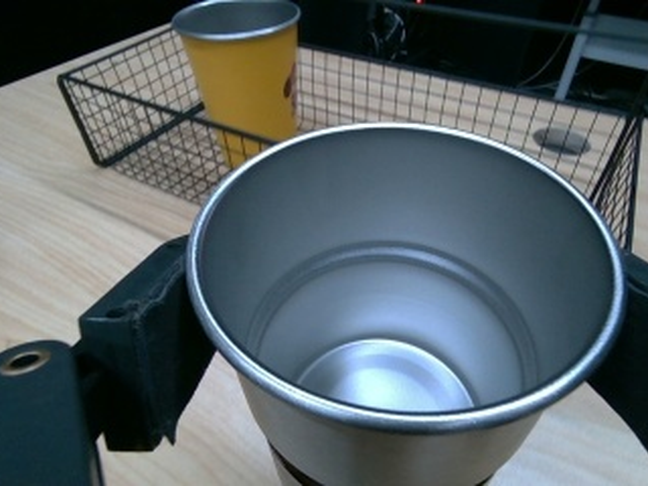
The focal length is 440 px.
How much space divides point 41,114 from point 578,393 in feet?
1.670

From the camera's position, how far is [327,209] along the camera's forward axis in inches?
4.22

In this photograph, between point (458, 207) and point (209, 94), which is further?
point (209, 94)

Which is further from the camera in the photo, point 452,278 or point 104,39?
point 104,39

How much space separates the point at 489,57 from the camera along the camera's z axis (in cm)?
159.7

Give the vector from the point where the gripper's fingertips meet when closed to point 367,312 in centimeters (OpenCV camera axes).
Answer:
(-0.2, 1.4, 1.8)

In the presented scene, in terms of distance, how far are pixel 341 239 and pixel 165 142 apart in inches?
13.10

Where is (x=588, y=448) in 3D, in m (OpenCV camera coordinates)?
(0.121, 0.094, 0.193)

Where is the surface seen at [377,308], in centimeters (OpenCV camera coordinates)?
(1.6, 1.9, 12.9)

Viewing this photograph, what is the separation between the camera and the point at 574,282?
0.081 metres

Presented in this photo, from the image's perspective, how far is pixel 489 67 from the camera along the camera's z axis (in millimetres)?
1610

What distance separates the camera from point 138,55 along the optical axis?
0.560 meters

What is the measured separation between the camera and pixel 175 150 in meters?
0.389

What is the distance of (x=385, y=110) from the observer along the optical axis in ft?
1.428

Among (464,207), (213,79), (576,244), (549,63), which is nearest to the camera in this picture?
(576,244)

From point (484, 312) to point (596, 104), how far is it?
2006mm

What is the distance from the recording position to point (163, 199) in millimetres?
341

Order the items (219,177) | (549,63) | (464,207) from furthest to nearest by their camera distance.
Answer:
(549,63)
(219,177)
(464,207)

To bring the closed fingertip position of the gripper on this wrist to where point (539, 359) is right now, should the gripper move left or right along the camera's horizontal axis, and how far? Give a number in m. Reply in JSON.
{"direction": "right", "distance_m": 0.030}

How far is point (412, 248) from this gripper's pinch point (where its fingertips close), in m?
0.012

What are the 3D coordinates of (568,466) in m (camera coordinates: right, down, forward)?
(0.108, 0.100, 0.188)

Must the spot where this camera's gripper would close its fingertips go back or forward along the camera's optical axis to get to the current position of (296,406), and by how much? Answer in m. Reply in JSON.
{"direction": "back", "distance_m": 0.058}

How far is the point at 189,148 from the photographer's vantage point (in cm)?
39.1

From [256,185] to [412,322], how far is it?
0.212ft

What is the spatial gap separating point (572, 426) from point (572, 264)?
16.0cm

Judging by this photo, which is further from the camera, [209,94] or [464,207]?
[209,94]
